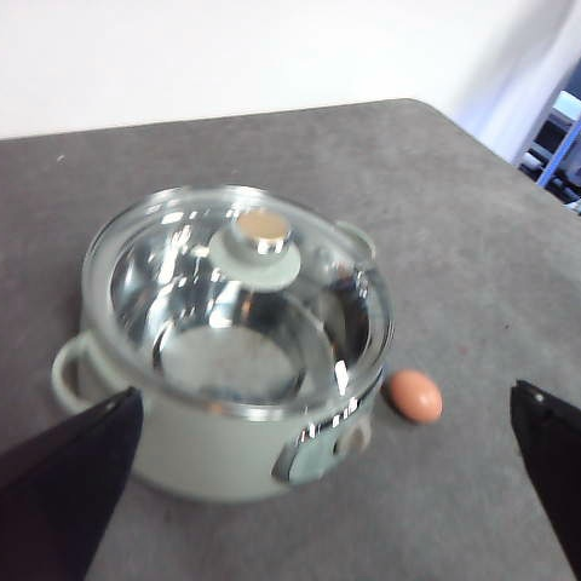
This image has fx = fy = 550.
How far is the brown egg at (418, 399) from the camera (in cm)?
53.2
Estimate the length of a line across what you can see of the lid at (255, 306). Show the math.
True span ~ 23.7 cm
Opposite edges: (87, 252), (386, 348)
Span in the image = sqrt((386 - 87)**2 + (348 - 252)**2) = 314 px
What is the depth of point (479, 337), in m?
0.669
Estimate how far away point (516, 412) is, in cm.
13.0
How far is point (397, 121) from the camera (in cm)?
103.9
